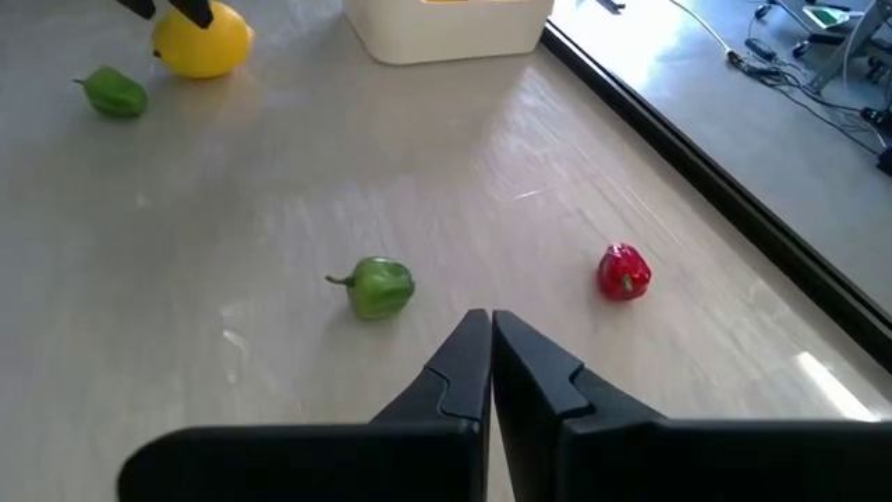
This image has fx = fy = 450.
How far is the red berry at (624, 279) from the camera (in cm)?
29.2
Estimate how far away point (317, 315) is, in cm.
24.2
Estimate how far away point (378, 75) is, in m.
0.395
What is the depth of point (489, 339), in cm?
8.8
